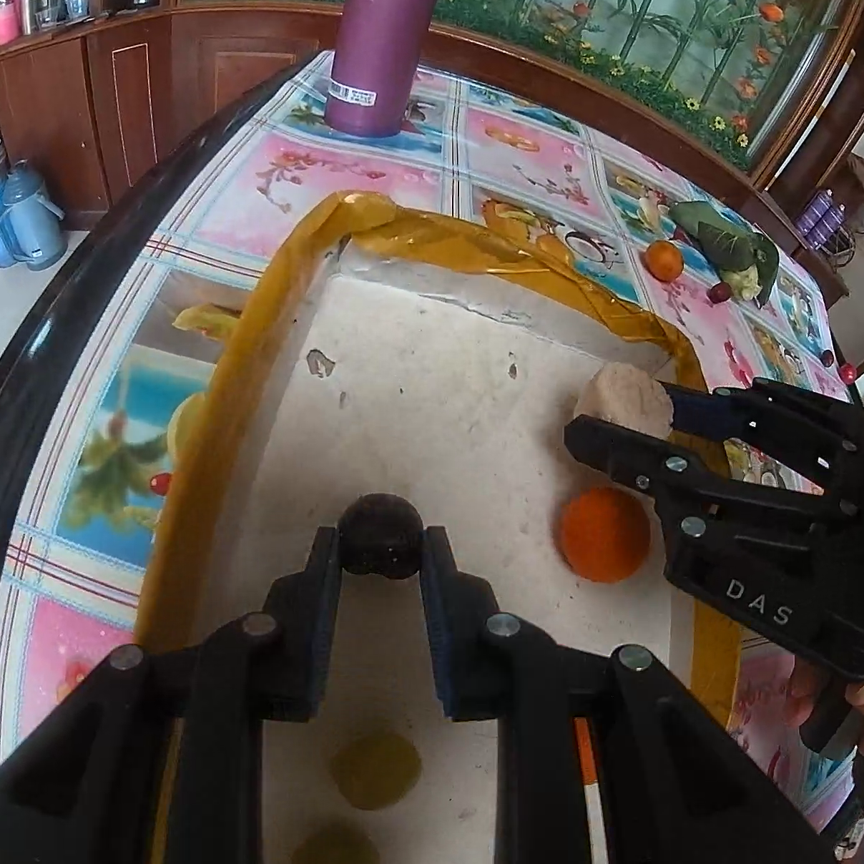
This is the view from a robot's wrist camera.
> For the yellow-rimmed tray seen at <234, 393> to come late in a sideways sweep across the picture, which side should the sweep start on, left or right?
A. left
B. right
B
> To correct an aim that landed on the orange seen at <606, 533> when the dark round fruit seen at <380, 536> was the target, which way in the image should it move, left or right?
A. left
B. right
A
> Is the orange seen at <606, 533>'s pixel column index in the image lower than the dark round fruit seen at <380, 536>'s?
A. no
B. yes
A
